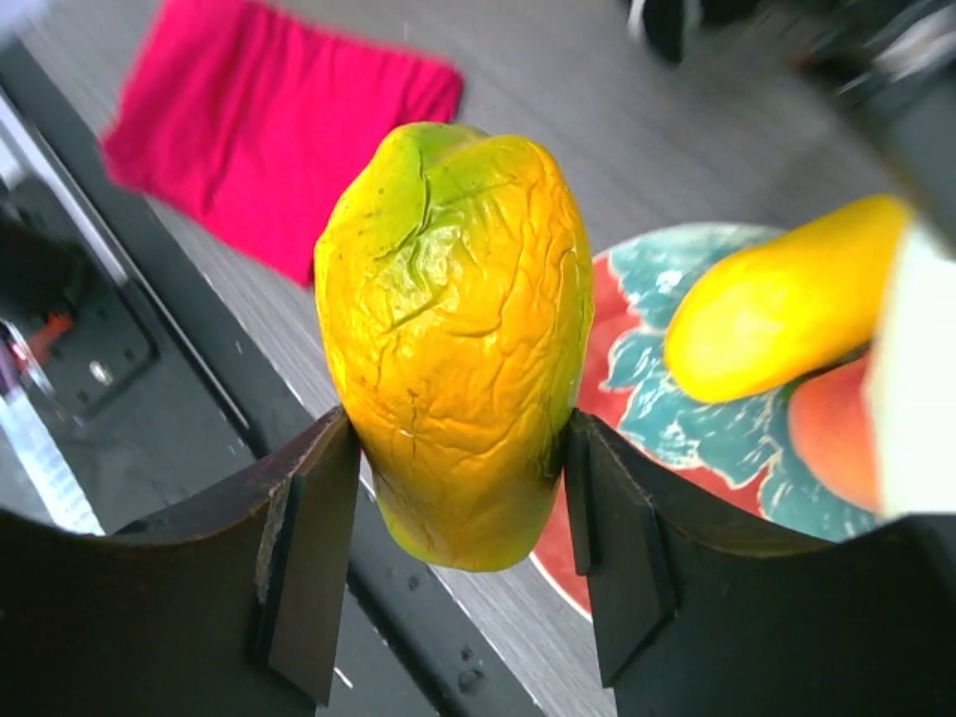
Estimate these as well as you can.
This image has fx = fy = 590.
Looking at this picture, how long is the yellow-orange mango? From one end to the other, the yellow-orange mango is roughly 102 mm.
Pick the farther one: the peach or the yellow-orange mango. Depth comparison of the peach and the yellow-orange mango: the farther is the peach.
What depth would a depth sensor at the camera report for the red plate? The depth of the red plate is 298 mm.
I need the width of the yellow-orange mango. Edge to edge, the yellow-orange mango spans 56 mm.
